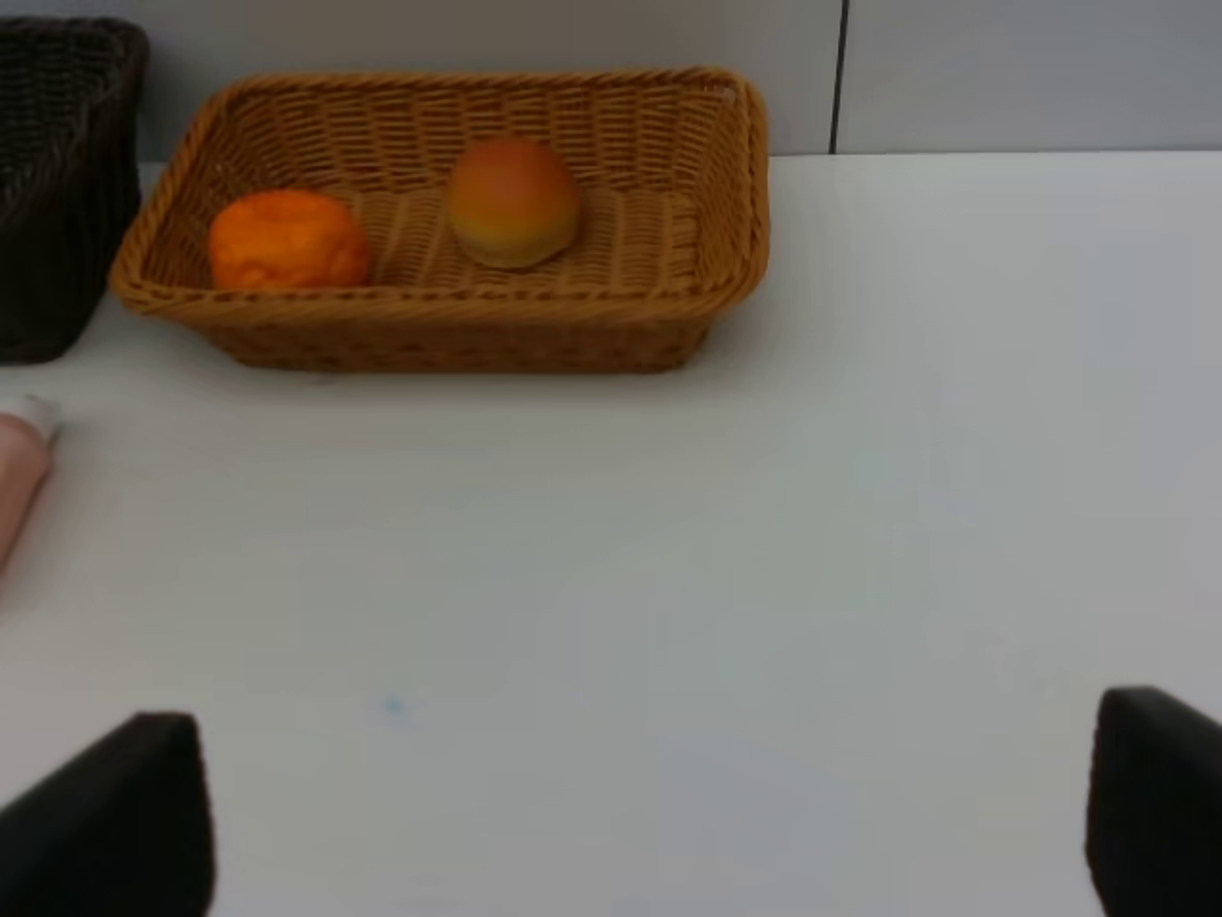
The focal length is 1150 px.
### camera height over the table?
Approximately 0.370 metres.

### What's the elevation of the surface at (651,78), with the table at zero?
Approximately 0.065 metres.

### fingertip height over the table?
Approximately 0.261 metres.

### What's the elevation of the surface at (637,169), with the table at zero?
Approximately 0.018 metres.

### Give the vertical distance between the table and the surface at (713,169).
Approximately 0.031 metres.

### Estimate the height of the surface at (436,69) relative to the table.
Approximately 0.060 metres.

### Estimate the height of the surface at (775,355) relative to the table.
Approximately 0.000 metres.

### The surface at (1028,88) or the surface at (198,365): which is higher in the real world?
The surface at (1028,88).

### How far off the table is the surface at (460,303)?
Approximately 0.065 metres.

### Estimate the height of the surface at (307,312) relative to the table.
Approximately 0.065 metres.

